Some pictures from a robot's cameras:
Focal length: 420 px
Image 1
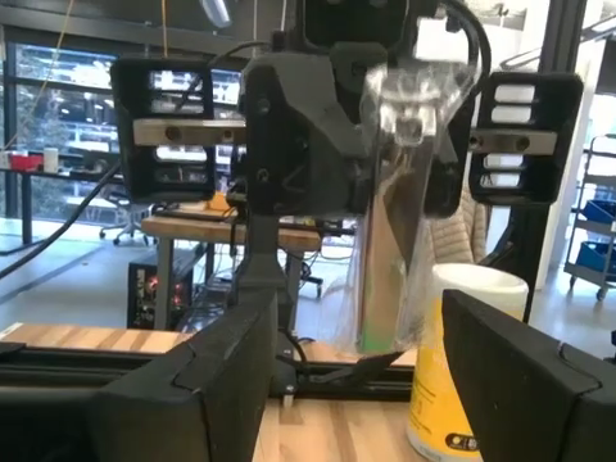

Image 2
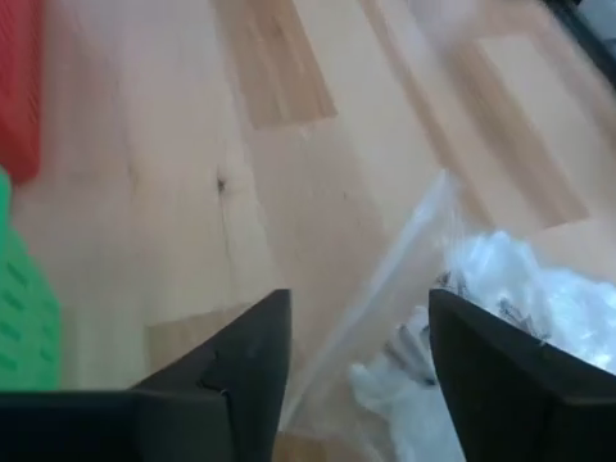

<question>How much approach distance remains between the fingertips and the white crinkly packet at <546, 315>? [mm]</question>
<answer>12 millimeters</answer>
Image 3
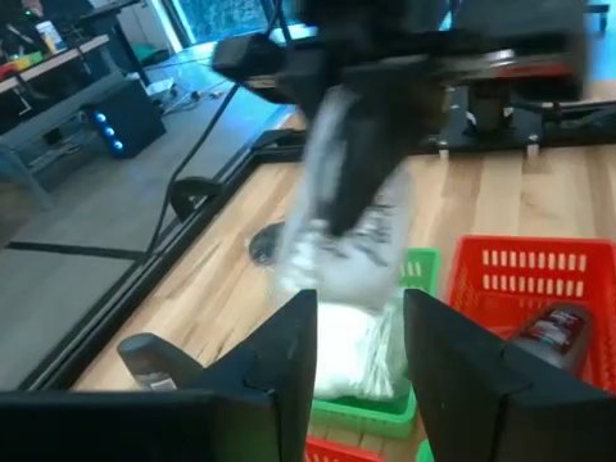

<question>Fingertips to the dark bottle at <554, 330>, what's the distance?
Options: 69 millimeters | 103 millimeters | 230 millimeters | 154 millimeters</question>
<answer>230 millimeters</answer>
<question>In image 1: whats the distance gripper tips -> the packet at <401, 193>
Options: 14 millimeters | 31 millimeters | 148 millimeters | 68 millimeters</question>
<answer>31 millimeters</answer>
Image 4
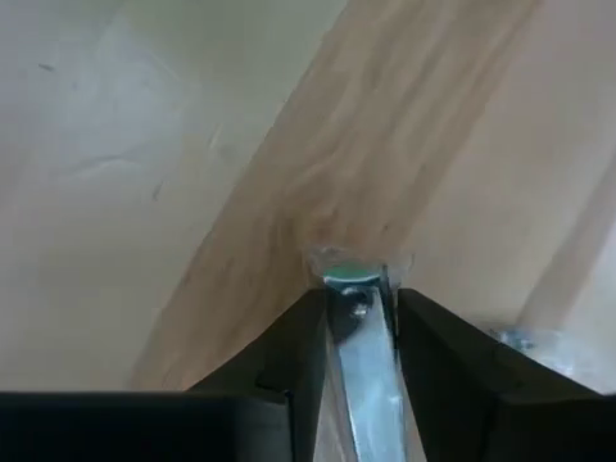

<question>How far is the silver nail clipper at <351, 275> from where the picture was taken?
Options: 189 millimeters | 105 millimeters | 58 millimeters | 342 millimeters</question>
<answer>105 millimeters</answer>
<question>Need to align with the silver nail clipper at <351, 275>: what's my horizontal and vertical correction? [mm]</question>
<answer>4 millimeters left, 10 millimeters up</answer>
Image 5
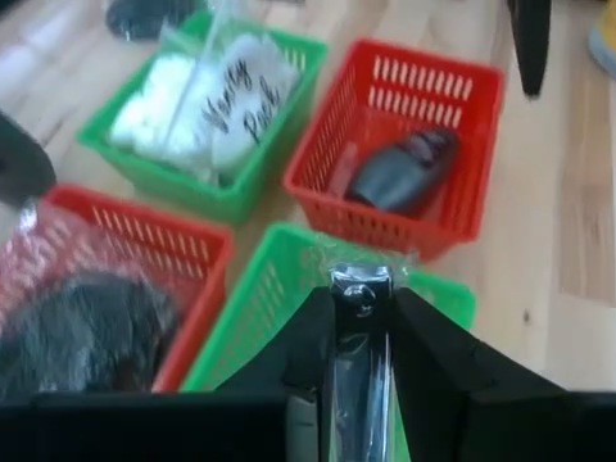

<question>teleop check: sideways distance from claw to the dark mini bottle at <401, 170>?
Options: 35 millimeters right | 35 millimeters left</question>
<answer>35 millimeters right</answer>
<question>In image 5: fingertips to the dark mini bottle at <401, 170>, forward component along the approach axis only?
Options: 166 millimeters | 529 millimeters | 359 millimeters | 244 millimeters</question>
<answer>166 millimeters</answer>
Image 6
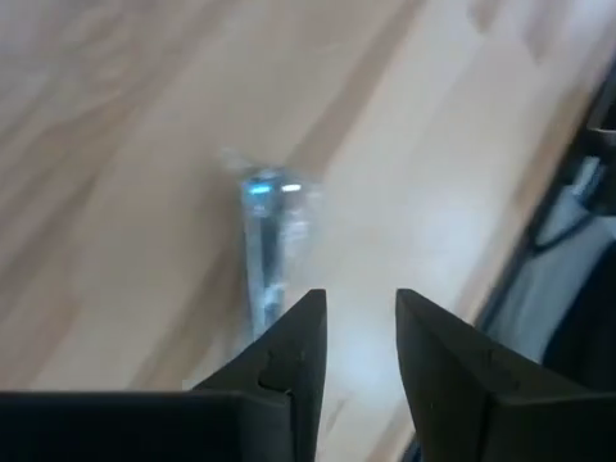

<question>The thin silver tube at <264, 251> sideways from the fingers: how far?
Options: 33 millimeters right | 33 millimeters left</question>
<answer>33 millimeters left</answer>
